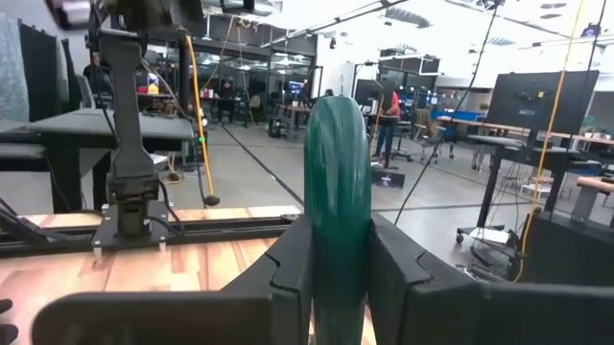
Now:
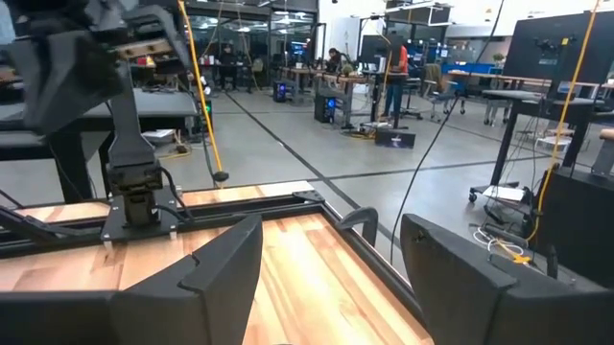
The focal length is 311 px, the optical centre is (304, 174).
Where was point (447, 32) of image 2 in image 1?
[437, 81]
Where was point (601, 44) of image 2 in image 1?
[571, 99]
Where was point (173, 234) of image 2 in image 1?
[162, 245]
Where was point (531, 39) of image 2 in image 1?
[512, 91]
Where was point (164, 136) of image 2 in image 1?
[158, 163]
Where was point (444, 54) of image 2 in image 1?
[434, 101]
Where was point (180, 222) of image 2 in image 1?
[171, 234]
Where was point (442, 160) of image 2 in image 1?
[431, 201]
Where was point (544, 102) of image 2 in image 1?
[524, 148]
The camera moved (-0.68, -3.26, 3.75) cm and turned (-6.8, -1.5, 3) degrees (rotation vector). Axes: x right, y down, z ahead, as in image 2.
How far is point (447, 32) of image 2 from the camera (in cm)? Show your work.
Match in image 1: (437, 81)
Lens distortion: small
With the camera's turn undone = (437, 81) rotated by (6.8, 1.5, -3) degrees = (447, 30)
Shift in y = 30 - 32 = -2 px, too small to triangulate
Depth ≈ 576.2 cm
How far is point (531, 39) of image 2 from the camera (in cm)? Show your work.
Match in image 1: (512, 91)
Lens distortion: small
With the camera's turn undone = (512, 91) rotated by (6.8, 1.5, -3) degrees = (527, 36)
Shift in x = 527 - 531 = -4 px, too small to triangulate
Depth ≈ 226.1 cm
